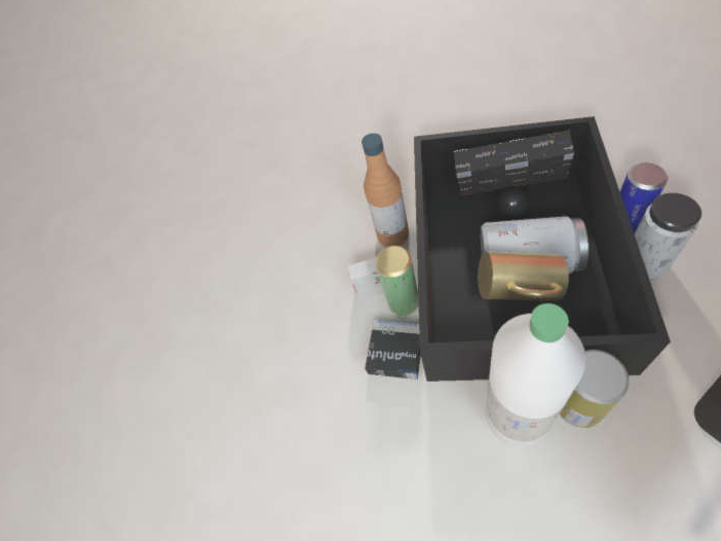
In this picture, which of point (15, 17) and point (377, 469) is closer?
point (377, 469)

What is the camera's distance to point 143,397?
0.783 m

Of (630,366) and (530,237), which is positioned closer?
(630,366)

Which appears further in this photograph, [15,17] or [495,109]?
[15,17]

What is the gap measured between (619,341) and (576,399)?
0.088m

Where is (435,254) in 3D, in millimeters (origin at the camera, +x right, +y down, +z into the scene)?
(134, -28, 814)

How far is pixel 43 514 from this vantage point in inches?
28.09

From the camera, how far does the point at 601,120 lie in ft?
2.971

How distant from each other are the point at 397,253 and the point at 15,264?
85.2cm

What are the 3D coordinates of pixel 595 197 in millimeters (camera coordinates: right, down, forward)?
(384, -118, 747)

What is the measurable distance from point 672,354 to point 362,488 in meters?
0.478

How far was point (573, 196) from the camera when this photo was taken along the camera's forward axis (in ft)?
2.694

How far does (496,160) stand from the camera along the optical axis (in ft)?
2.405

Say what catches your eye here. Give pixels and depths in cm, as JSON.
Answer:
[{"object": "bottle", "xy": [532, 374], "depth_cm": 42.7}, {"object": "box", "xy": [393, 350], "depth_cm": 71.0}, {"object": "can", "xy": [596, 390], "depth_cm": 53.4}, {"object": "mug", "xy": [522, 276], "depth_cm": 63.0}]

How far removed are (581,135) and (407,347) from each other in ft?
1.530

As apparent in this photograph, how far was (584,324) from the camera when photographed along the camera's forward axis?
27.46 inches

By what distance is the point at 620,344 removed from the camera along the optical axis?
55.8cm

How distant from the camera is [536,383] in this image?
1.411 feet
